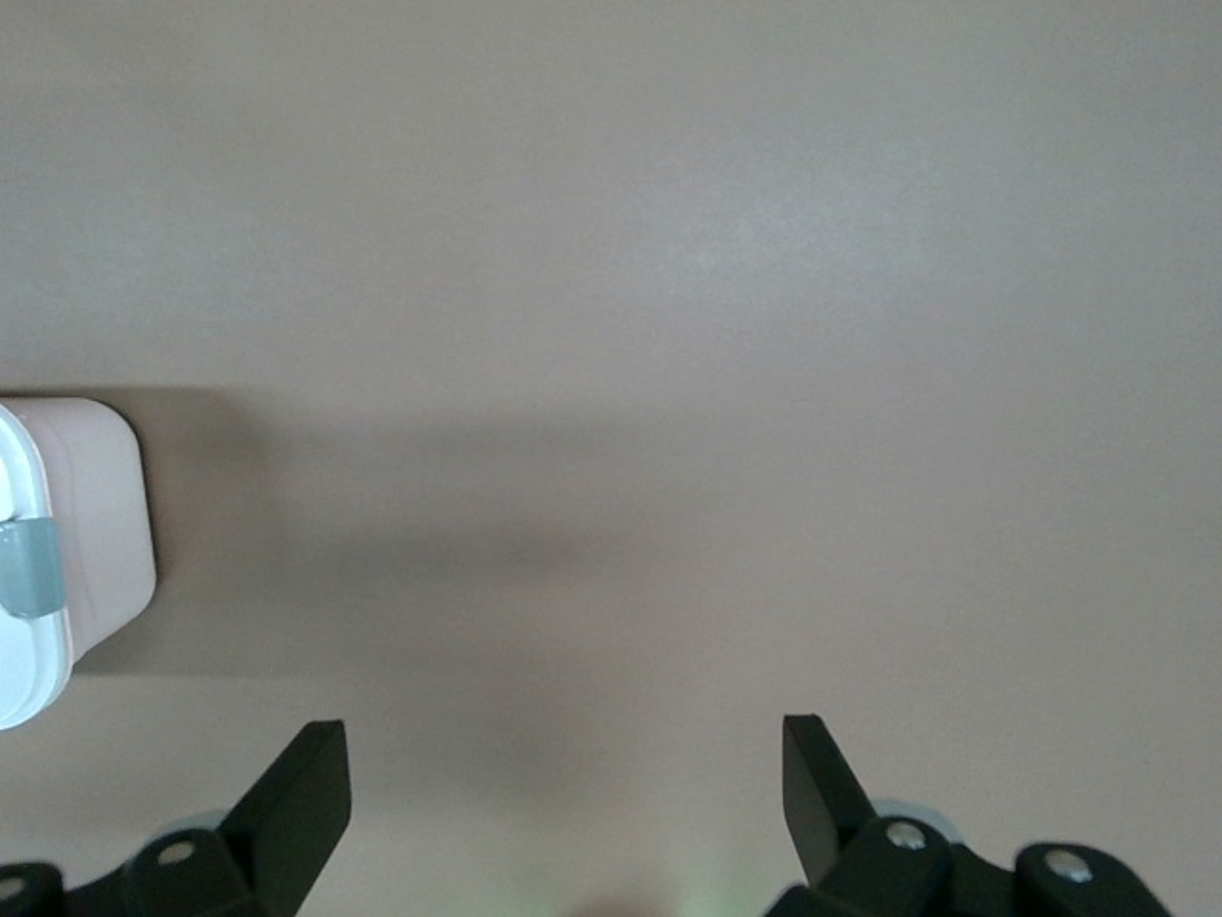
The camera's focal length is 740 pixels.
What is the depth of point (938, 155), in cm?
53.4
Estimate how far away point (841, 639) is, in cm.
61.3
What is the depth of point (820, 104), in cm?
53.2
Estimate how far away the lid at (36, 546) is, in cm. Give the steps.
True size ≈ 18.4 cm
Edges: (36, 451), (36, 713)
Apparent size = 713 - 451 = 262 px
Distance = focal length × true size / apparent size = 740 × 18.4 / 262 = 52.0 cm
